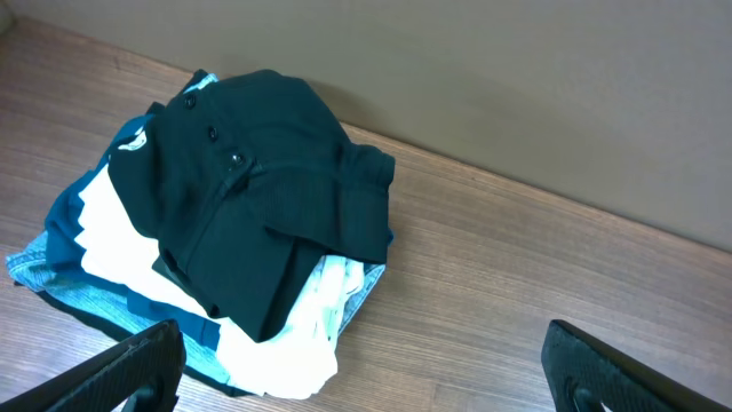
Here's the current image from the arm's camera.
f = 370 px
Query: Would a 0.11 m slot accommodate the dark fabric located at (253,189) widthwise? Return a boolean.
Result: False
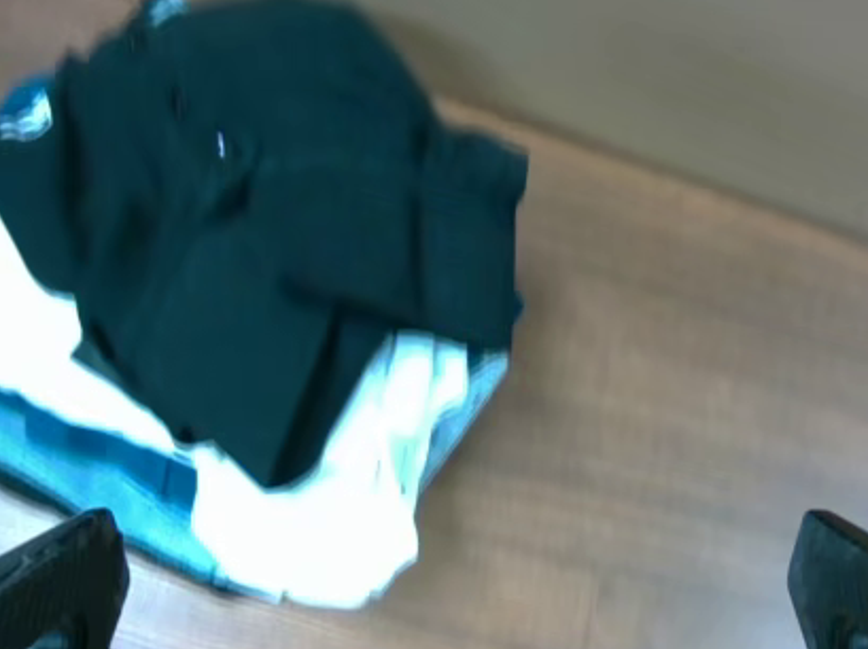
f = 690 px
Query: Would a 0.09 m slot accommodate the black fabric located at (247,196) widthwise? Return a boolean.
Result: False
